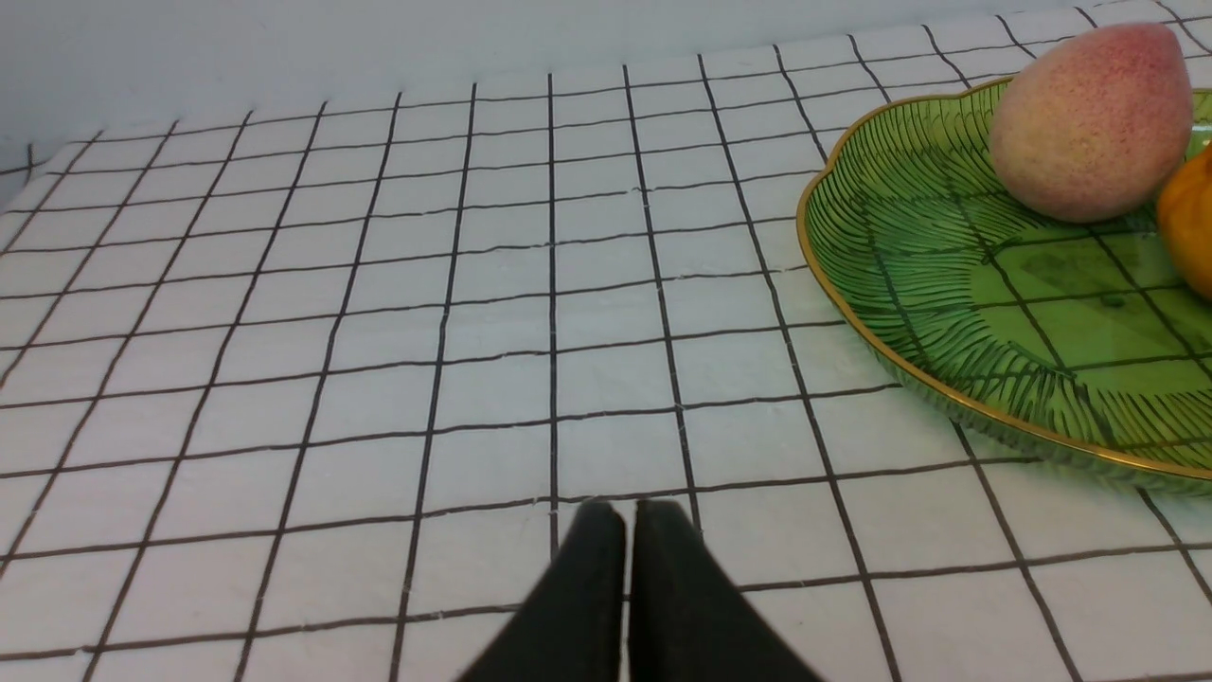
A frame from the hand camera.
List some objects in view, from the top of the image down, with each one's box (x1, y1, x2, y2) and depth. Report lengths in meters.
1. pink peach: [989, 23, 1193, 224], 0.354 m
2. green glass plate: [797, 79, 1212, 494], 0.335 m

